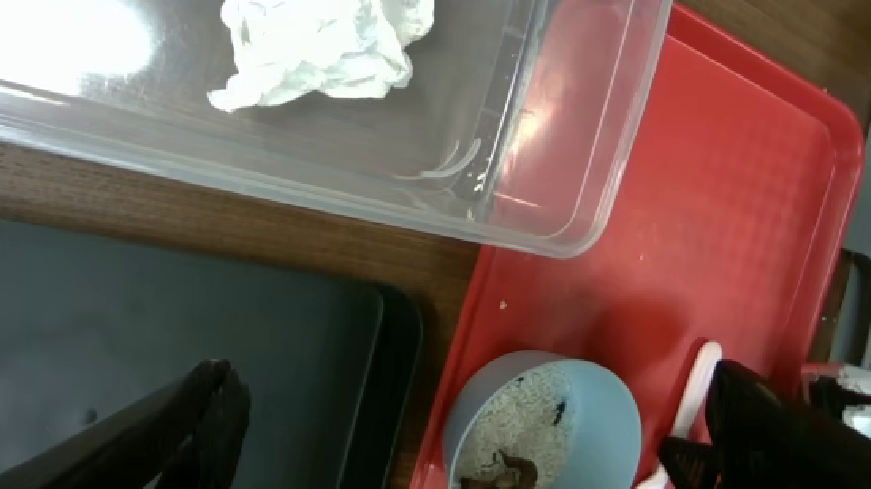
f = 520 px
**Question:** The white tissue closer than 0.07 m to the fingertips?
**Answer:** nope

**Question:** The bowl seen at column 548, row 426 closer than 0.13 m to the fingertips?
**Answer:** nope

